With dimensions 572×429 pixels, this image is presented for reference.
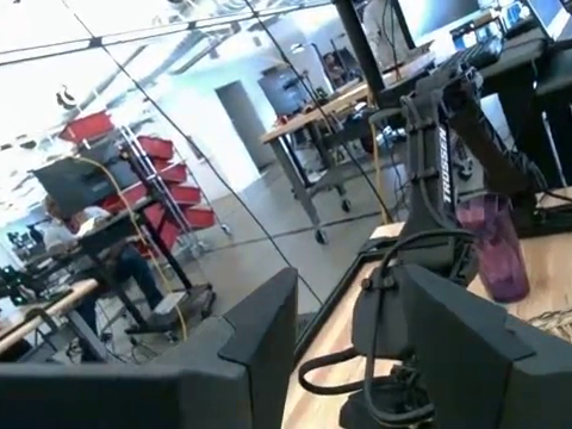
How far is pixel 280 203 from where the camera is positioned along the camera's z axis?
16.854 ft

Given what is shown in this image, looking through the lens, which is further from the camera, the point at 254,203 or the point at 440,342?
the point at 254,203

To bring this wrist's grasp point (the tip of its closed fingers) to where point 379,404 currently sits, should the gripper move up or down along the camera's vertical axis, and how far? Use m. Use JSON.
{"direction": "down", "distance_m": 0.142}

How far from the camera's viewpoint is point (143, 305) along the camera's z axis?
3.143 meters

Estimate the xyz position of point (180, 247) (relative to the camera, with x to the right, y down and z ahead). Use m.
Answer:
(-1.162, 0.365, 4.385)

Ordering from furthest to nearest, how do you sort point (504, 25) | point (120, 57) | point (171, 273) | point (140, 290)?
point (120, 57)
point (171, 273)
point (140, 290)
point (504, 25)

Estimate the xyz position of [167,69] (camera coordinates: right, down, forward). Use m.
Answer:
(-1.551, -1.906, 5.212)

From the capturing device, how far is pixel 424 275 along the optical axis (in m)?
0.093

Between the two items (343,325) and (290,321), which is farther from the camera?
(343,325)

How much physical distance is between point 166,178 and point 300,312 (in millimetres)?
2656

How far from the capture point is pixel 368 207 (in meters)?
3.553

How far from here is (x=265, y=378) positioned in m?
0.068

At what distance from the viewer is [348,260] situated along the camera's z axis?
2.808 meters

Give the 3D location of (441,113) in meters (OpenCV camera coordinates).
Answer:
(0.184, -0.119, 0.445)

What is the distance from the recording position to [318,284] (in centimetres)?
268.9

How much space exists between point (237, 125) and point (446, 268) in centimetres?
542.0

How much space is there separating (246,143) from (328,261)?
10.143ft

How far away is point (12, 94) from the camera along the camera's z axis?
403.0 cm

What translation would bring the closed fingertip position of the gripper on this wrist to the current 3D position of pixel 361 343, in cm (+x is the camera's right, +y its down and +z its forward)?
(4.5, 8.8, 21.0)

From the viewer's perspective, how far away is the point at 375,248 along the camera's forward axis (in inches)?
37.37

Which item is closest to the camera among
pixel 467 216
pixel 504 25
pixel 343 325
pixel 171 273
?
pixel 467 216

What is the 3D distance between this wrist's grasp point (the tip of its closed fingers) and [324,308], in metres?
0.736

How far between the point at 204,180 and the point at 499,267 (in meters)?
4.492

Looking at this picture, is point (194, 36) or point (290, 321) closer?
point (290, 321)

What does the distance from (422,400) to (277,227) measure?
3990 millimetres

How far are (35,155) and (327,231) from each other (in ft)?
9.980

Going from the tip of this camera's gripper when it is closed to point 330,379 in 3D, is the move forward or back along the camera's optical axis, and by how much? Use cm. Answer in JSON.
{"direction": "forward", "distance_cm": 51.7}
